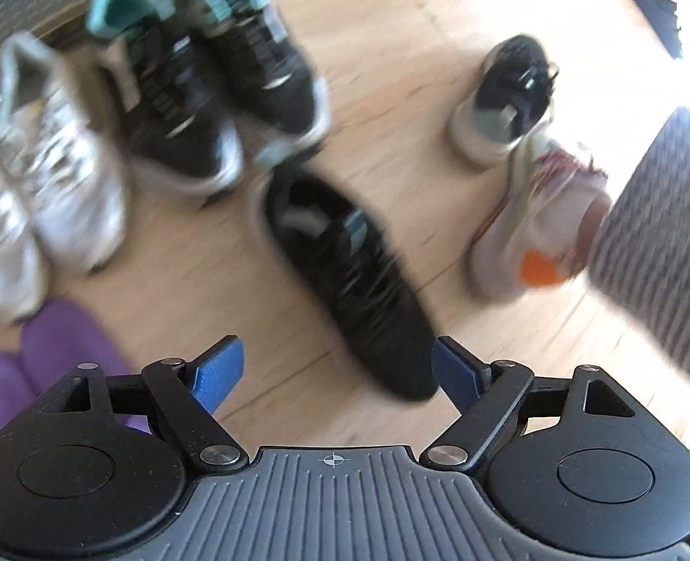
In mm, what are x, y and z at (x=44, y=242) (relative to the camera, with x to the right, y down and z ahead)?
(-258, -29, 261)

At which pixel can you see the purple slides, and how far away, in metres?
[45, 359], 0.268 metres

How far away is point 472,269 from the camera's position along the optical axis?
40.5 centimetres

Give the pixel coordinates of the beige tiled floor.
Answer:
[381,48]

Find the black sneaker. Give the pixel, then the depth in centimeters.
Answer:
(355, 286), 28.8 centimeters

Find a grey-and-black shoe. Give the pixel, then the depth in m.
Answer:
(505, 100), 0.371 m

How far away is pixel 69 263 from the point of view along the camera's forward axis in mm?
269

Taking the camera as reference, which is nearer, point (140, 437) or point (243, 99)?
point (140, 437)

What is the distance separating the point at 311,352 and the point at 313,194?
156 mm

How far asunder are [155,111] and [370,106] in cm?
23.0

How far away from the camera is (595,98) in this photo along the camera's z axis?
0.535 meters

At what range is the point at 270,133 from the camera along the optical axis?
311 mm

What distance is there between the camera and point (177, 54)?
0.837ft

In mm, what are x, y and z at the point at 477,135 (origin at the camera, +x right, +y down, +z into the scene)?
(147, -158, 392)

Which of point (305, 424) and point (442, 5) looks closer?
point (305, 424)

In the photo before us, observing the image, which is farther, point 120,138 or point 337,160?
point 337,160

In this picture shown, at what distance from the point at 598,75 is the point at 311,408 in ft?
2.449

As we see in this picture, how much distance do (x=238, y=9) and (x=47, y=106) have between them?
0.611 ft

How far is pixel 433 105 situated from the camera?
42.5 cm

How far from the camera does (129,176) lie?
0.302 metres

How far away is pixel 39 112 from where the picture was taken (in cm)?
22.7
